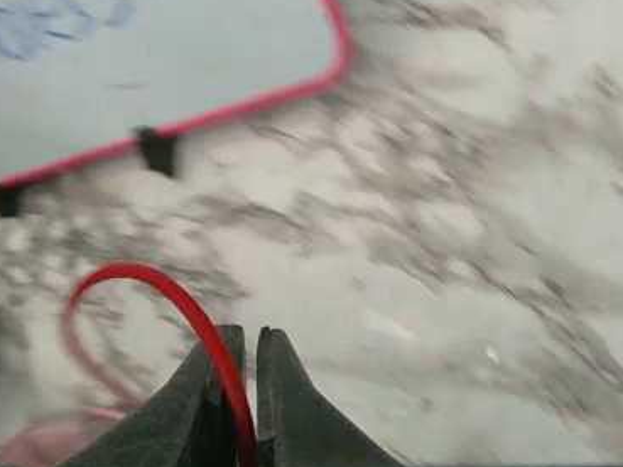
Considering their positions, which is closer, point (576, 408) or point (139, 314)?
point (576, 408)

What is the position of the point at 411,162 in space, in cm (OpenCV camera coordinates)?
(5.9, -4.3, 44.6)

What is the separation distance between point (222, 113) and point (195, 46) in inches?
1.84

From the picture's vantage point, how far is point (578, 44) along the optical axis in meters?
0.422

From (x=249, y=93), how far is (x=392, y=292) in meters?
0.156

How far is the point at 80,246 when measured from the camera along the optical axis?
54.5cm

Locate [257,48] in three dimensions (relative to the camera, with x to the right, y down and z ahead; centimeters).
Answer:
(-3.4, -11.4, 45.0)

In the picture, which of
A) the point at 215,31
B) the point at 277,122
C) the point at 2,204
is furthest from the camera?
the point at 2,204

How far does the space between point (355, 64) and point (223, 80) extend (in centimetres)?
8.7

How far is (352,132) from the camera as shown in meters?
0.469

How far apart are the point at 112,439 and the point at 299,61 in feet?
1.257

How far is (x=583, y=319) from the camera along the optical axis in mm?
380

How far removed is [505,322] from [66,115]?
328 millimetres

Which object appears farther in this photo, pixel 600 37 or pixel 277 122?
pixel 277 122

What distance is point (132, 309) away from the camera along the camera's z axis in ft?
1.662

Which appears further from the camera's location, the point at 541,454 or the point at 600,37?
the point at 600,37

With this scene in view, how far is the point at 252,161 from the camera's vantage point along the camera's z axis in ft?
1.628

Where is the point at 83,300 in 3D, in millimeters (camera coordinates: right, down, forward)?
(-167, 49, 528)

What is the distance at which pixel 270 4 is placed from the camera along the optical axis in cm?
43.3

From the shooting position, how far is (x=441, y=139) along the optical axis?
0.441m

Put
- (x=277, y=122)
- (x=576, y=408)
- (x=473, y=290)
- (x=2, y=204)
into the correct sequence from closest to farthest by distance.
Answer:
(x=576, y=408) < (x=473, y=290) < (x=277, y=122) < (x=2, y=204)

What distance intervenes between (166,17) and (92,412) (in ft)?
0.842

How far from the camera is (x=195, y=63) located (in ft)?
1.528
